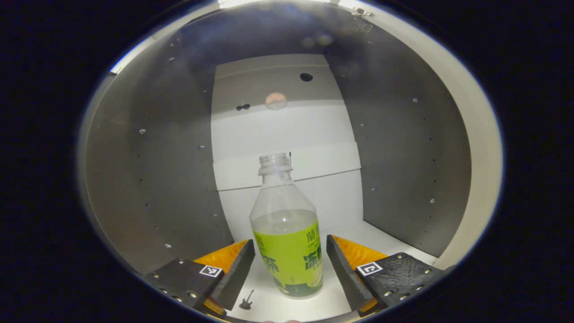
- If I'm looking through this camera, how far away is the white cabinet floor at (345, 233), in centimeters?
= 30.2
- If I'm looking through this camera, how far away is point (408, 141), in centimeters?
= 17.0
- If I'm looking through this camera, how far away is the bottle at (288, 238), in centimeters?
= 10.0
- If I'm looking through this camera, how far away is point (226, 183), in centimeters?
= 34.0
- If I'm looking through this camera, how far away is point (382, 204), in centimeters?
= 26.2
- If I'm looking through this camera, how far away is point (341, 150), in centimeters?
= 34.9
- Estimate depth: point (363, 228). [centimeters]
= 30.3
